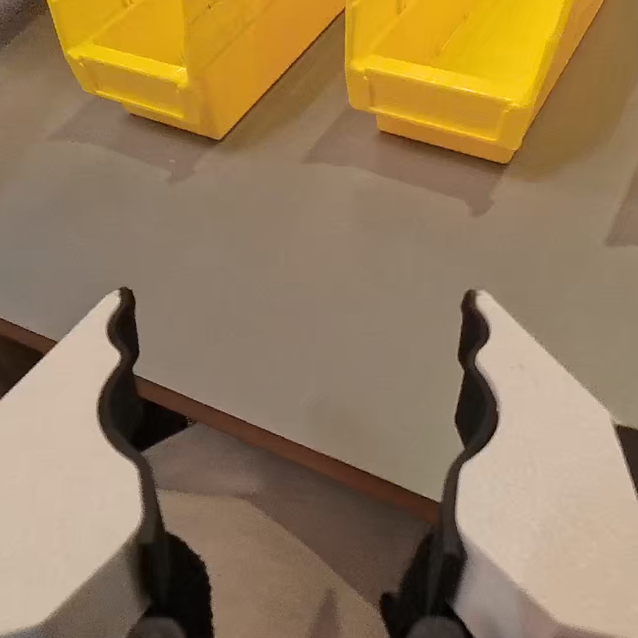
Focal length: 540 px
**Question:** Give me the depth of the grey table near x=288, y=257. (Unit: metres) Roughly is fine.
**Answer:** roughly 0.29 m

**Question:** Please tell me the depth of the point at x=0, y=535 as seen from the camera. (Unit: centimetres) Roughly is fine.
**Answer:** roughly 7 cm

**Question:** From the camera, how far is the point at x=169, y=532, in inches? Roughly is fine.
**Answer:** roughly 10 in

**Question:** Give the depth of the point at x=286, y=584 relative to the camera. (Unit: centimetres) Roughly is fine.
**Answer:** roughly 24 cm

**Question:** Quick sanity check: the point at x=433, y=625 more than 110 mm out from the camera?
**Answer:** nope

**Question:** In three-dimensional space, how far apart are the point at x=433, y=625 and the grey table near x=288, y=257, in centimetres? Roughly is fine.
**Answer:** roughly 24 cm

